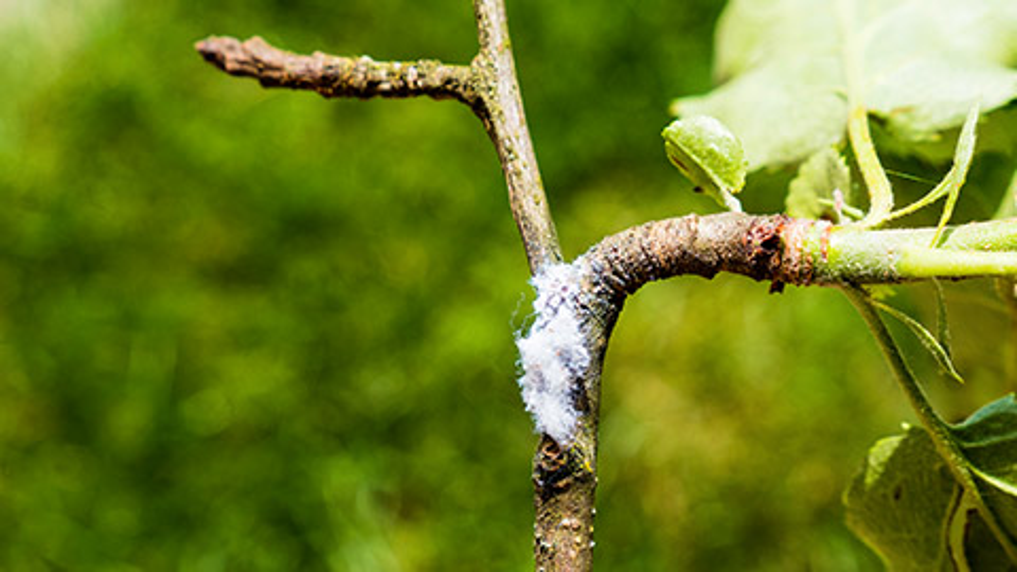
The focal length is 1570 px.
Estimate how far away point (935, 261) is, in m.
0.196
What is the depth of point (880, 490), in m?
0.246
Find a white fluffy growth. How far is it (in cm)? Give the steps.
Position in the image: (554, 352)
Opposite edges: (551, 435), (558, 265)
Apparent size = √((558 - 551)² + (435 - 265)²) = 170 px
Real size ≈ 2.2 cm
Depth = focal length × real size / apparent size = 1570 × 2.2 / 170 = 20.3 cm
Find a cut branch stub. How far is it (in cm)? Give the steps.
Position in the image: (337, 73)
Opposite edges: (195, 47), (475, 90)
Apparent size = √((475 - 195)² + (90 - 47)²) = 283 px
Real size ≈ 3.9 cm
Depth = focal length × real size / apparent size = 1570 × 3.9 / 283 = 21.6 cm
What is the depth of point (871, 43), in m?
0.285
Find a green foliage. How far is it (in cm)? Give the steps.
Position in the image: (708, 157)
Opposite edges: (676, 119), (740, 210)
Apparent size = √((740 - 676)² + (210 - 119)²) = 111 px
Real size ≈ 1.5 cm
Depth = focal length × real size / apparent size = 1570 × 1.5 / 111 = 21.2 cm
